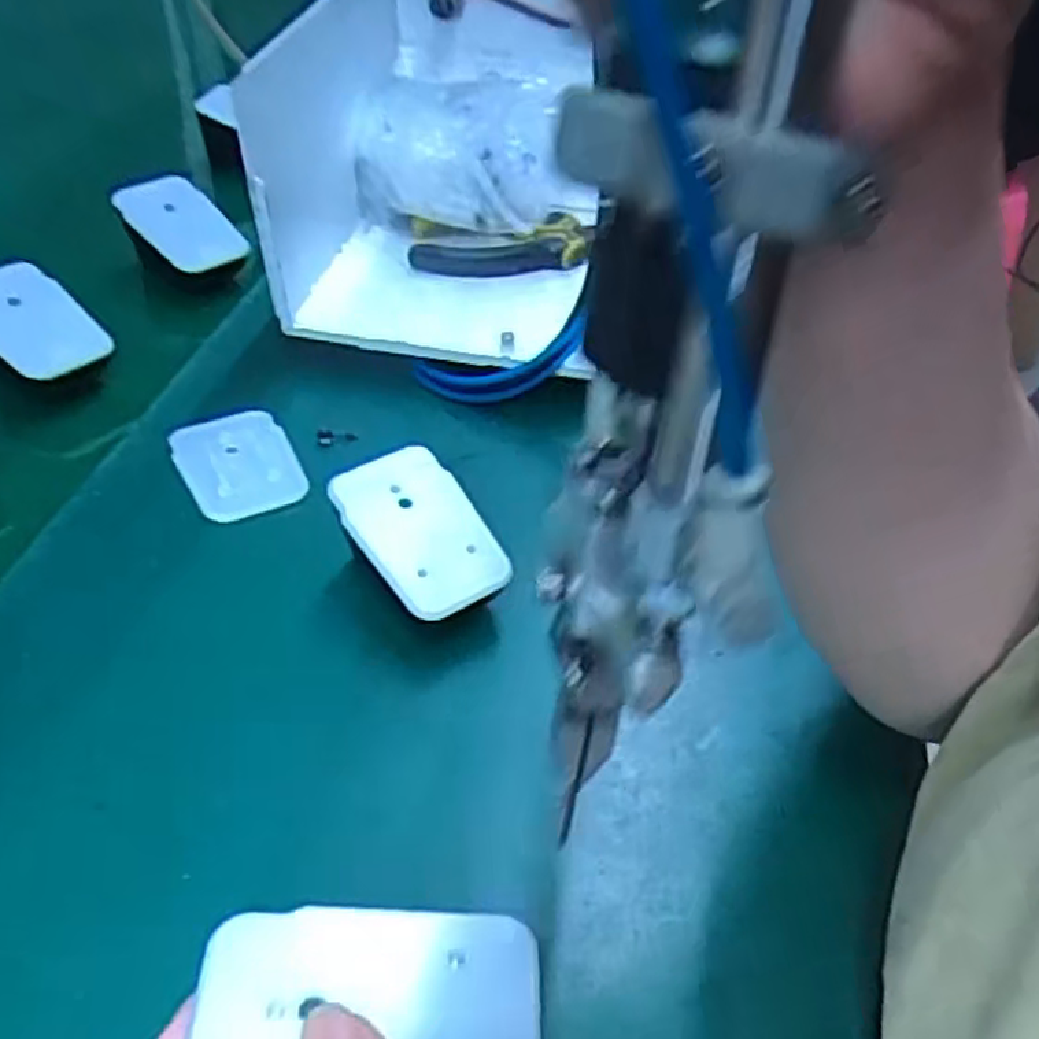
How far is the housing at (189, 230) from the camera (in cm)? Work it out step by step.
Edge pixels: (110, 196), (250, 253)
Actual size ~ 8.5 cm
Apparent size = sqrt((250 - 110)**2 + (253 - 196)**2) = 151 px
Focal length ~ 990 px
Depth = focal length * actual size / apparent size = 990 * 8.5 / 151 = 55.7 cm
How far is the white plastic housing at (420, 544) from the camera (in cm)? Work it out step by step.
Edge pixels: (367, 462), (467, 609)
Actual size ~ 6.7 cm
Apparent size = sqrt((467 - 367)**2 + (609 - 462)**2) = 178 px
Depth = focal length * actual size / apparent size = 990 * 6.7 / 178 = 37.3 cm
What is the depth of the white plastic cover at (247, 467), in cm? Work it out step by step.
Edge pixels: (182, 482), (293, 448)
Actual size ~ 5.1 cm
Apparent size = sqrt((293 - 182)**2 + (482 - 448)**2) = 116 px
Depth = focal length * actual size / apparent size = 990 * 5.1 / 116 = 43.5 cm
